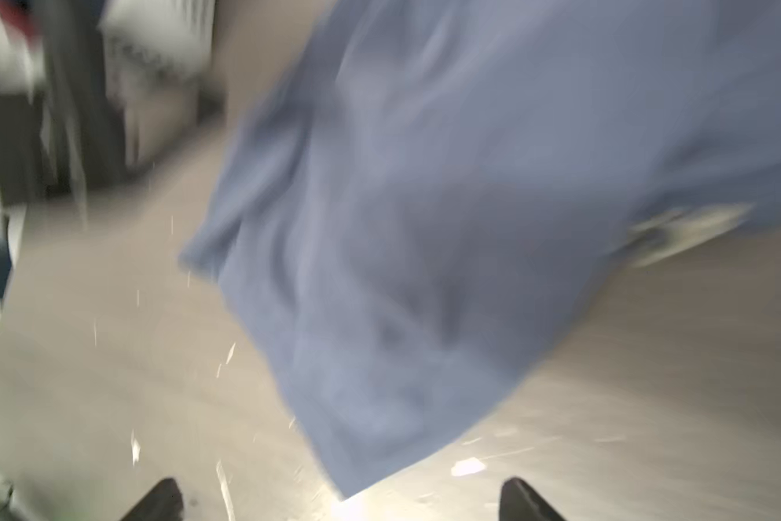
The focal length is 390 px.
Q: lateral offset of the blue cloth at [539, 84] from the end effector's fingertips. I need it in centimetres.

Right 11.6 centimetres

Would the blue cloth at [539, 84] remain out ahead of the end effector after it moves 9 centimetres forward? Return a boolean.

True

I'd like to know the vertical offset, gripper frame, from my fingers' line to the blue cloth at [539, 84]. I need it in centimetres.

Up 7.8 centimetres

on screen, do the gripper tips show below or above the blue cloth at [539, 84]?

Below

